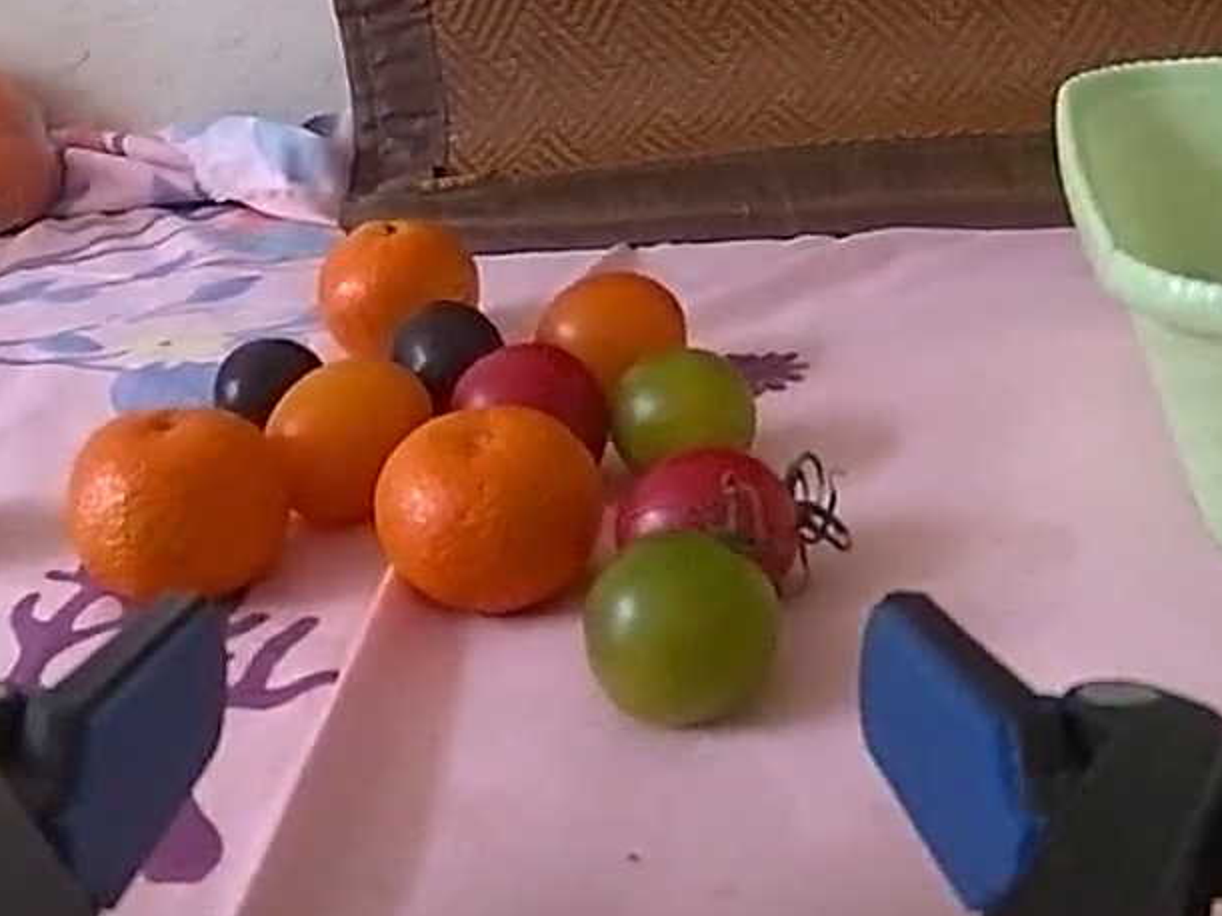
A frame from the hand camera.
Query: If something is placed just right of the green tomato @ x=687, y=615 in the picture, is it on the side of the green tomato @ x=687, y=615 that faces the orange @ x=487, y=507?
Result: no
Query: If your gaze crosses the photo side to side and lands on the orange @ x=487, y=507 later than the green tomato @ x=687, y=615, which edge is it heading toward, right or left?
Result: left
